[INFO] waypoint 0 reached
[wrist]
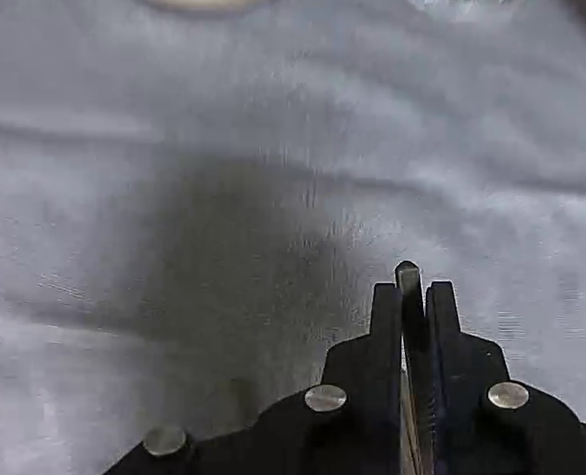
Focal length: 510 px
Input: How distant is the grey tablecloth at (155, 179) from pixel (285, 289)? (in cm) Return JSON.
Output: {"result_cm": 8.9}
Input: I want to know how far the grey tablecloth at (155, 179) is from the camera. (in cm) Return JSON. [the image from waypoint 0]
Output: {"result_cm": 26.5}
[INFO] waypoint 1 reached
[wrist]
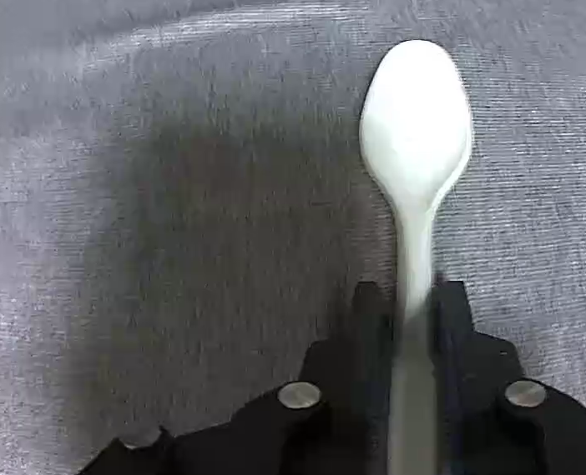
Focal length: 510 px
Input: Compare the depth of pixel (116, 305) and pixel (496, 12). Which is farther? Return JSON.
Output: {"result": "pixel (496, 12)"}
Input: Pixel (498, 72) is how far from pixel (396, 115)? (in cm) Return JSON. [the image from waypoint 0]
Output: {"result_cm": 9.3}
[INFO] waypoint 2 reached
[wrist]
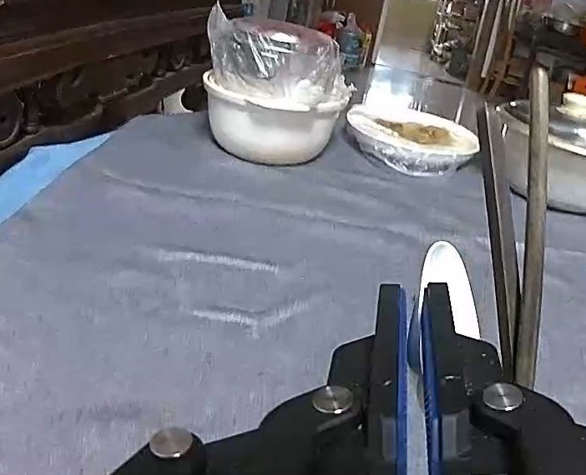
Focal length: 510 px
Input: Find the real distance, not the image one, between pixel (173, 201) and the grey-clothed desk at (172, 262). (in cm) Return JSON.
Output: {"result_cm": 10.4}
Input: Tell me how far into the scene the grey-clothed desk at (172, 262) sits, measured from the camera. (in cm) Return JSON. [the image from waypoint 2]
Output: {"result_cm": 40.6}
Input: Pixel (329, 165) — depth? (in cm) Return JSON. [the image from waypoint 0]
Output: {"result_cm": 27.7}
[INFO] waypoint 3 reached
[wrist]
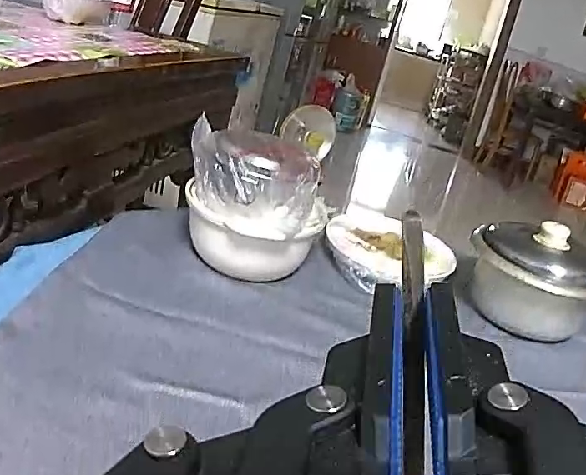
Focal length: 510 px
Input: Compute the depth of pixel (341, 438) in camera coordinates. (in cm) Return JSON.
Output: {"result_cm": 8.1}
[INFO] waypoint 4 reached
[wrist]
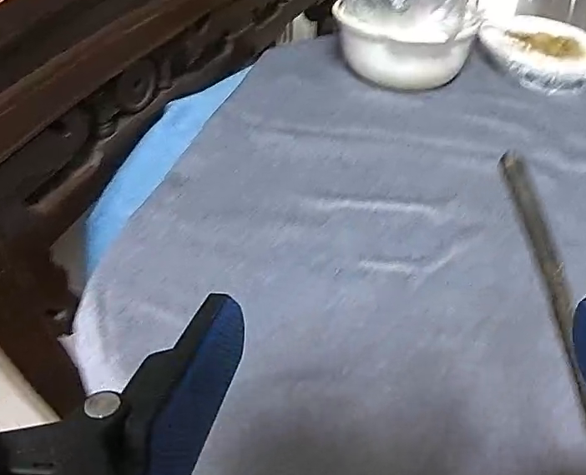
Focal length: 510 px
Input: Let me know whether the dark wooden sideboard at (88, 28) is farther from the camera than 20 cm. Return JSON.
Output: {"result": true}
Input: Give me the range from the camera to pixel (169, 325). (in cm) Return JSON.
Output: {"result_cm": 35.2}
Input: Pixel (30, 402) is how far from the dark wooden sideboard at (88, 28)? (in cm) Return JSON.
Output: {"result_cm": 37.1}
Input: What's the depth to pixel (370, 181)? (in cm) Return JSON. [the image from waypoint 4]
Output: {"result_cm": 45.7}
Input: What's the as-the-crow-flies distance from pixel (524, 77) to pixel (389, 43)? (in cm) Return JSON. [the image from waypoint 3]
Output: {"result_cm": 133.2}
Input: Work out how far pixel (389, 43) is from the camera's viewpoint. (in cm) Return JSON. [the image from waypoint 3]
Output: {"result_cm": 456.0}
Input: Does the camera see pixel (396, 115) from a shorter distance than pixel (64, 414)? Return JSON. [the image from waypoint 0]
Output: {"result": false}
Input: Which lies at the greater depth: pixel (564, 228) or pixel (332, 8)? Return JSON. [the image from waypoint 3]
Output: {"result": "pixel (332, 8)"}
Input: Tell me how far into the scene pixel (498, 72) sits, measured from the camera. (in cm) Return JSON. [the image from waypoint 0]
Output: {"result_cm": 32.0}
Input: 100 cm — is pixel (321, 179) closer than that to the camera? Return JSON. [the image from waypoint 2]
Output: {"result": true}
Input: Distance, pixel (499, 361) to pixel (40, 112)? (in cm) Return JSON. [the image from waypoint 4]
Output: {"result_cm": 39.5}
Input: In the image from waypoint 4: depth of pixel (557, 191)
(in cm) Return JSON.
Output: {"result_cm": 43.0}
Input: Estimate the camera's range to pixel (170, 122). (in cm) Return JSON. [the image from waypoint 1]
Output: {"result_cm": 15.5}
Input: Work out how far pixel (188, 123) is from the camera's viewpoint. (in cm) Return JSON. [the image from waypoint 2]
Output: {"result_cm": 68.3}
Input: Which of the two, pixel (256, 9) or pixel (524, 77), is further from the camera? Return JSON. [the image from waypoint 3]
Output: {"result": "pixel (524, 77)"}
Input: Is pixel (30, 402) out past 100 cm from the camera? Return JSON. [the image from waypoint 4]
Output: {"result": false}
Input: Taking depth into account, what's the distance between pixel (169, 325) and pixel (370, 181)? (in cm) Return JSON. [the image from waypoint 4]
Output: {"result_cm": 22.0}
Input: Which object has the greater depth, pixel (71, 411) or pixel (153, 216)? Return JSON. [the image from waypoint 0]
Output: {"result": "pixel (153, 216)"}
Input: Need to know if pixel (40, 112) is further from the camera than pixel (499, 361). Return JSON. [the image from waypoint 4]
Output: {"result": true}
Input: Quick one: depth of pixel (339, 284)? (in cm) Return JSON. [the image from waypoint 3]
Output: {"result_cm": 67.7}
